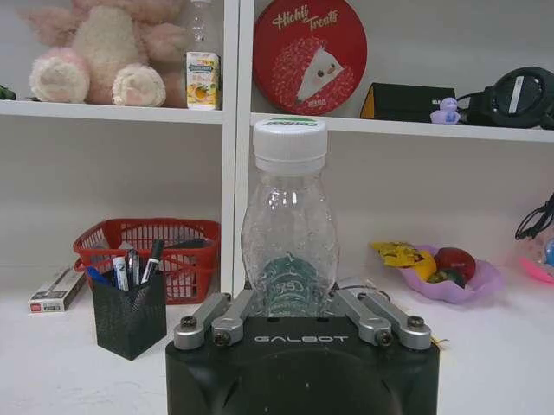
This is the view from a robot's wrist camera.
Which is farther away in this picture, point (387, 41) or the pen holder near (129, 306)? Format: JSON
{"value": "point (387, 41)"}

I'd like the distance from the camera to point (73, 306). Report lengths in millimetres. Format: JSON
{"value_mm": 595}

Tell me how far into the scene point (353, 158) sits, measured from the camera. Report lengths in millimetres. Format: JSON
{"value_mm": 745}

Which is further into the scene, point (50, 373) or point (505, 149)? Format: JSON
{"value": "point (505, 149)"}

